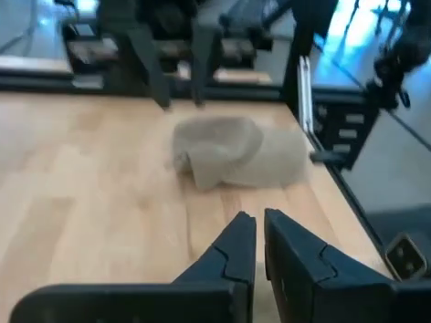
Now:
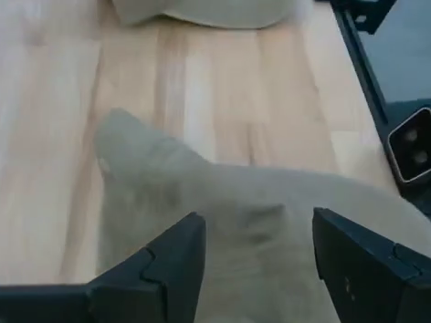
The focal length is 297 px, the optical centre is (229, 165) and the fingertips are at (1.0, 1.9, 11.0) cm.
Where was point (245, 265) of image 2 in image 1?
out of view
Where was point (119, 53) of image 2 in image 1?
[198, 209]
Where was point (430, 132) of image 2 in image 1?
[410, 249]
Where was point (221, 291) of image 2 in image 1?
out of view
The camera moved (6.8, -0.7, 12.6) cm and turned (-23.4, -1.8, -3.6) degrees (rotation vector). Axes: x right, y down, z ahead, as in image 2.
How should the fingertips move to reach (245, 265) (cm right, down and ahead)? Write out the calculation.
In image 1: out of view, so can't triangulate
Estimated depth: about 16.9 cm
Right of the camera = (x - centre x) * depth / focal length = (245 - 229) * 16.9 / 297 = 0.9 cm
Down from the camera = (y - centre y) * depth / focal length = (265 - 165) * 16.9 / 297 = 5.7 cm
Offset = (right, down, depth) - fingertips = (0.9, 5.7, 16.9) - (1.0, 1.9, 11.0) = (-0.1, 3.8, 5.9) cm
If I closed now, would that point be between the fingertips? no
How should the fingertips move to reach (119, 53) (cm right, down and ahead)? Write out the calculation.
In image 1: (198, 209)
Lens distortion: small
With the camera's turn undone = (198, 209) rotated by (23.4, 1.8, 3.6) degrees = (208, 84)
Parallax in x = 208 - 119 = 89 px
Pixels from centre = 208 - 229 = -21 px
Depth = (focal length * move right - pixels from centre * move ahead) / parallax = (297 * 6.8 - (-21) * 12.6) / 89 = (2019.6 - (-264.6)) / 89 = 2284.2 / 89 = 25.7 cm
Right of the camera: about -9.6 cm
Down from the camera: about -9.8 cm
Offset = (right, down, depth) - fingertips = (-9.6, -9.8, 25.7) - (1.0, 1.9, 11.0) = (-10.6, -11.7, 14.7) cm
If I closed now, would that point be between the fingertips? no
